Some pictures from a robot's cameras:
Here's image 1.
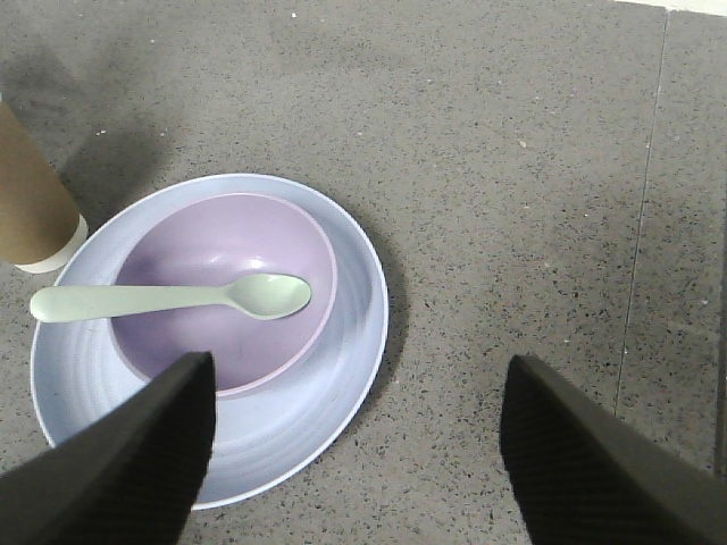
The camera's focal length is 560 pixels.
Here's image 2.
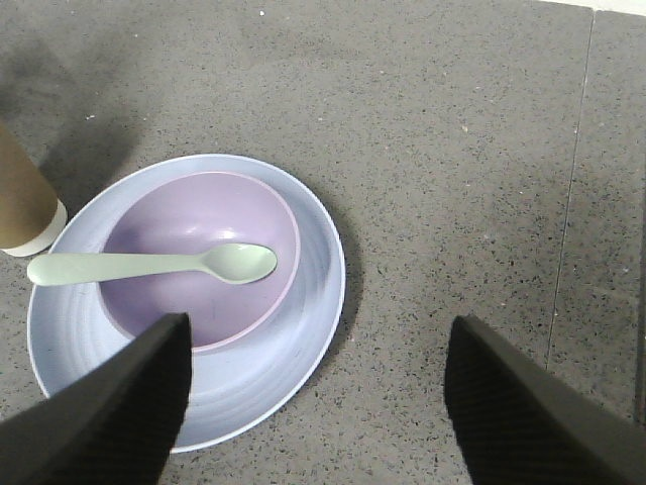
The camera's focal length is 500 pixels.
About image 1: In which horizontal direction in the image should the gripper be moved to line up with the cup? left
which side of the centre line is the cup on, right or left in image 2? left
